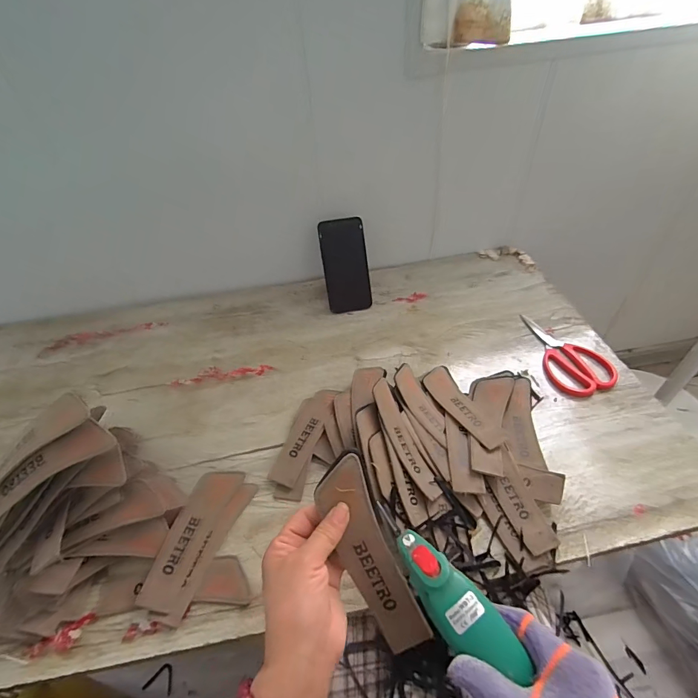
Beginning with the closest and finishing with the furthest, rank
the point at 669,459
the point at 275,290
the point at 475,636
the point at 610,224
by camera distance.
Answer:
the point at 475,636 → the point at 669,459 → the point at 275,290 → the point at 610,224

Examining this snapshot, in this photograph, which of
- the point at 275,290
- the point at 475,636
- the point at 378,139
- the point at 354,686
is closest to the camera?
the point at 475,636

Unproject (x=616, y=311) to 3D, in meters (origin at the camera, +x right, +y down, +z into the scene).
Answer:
(0.789, -0.110, 1.157)

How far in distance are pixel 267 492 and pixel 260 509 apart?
2.5cm

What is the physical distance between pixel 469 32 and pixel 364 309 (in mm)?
474

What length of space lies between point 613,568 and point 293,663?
2.855 feet

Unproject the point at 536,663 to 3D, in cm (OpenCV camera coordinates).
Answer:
(12.7, 21.3, 26.5)

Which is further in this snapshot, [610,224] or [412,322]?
[610,224]

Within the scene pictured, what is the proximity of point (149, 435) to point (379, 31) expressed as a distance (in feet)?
2.274

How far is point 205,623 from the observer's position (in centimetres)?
41.4

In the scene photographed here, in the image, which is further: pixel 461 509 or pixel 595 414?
pixel 595 414

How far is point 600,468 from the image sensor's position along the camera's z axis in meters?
0.511

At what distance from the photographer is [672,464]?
50.4 centimetres

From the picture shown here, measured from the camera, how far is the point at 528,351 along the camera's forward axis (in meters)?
0.668

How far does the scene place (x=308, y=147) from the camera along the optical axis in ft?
2.247

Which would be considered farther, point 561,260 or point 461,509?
point 561,260

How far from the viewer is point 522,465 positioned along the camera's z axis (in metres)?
0.509

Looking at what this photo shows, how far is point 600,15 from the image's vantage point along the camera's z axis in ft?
2.351

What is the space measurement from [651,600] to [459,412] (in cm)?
67.8

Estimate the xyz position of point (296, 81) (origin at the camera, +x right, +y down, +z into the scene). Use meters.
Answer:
(-0.084, -0.423, 0.621)

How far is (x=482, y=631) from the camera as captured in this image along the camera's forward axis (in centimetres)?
27.2

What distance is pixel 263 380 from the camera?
2.115 feet

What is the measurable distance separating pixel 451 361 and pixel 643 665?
0.761 meters
